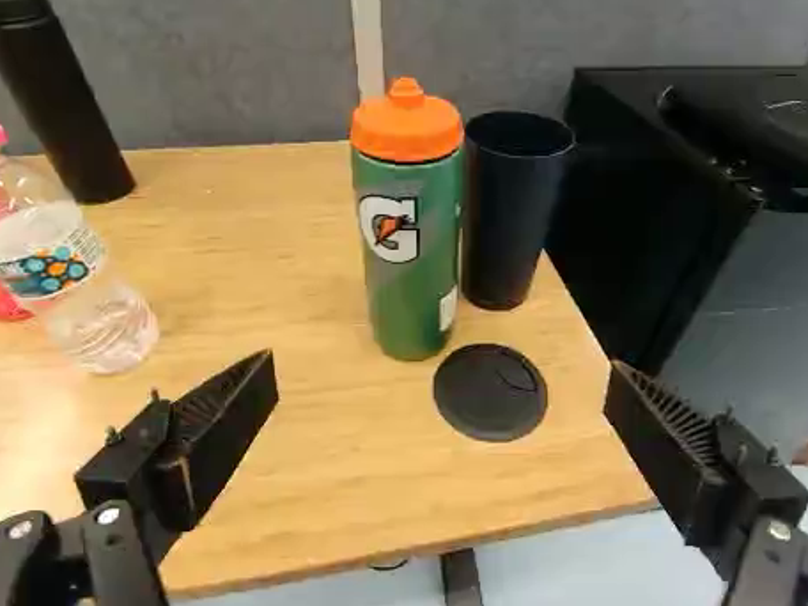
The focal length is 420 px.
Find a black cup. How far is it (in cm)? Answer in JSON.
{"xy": [511, 209], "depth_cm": 32.3}
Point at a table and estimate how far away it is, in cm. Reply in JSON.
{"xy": [302, 488], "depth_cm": 27.8}
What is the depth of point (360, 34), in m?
0.621
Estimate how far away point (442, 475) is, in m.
0.286
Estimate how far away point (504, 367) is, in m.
0.354
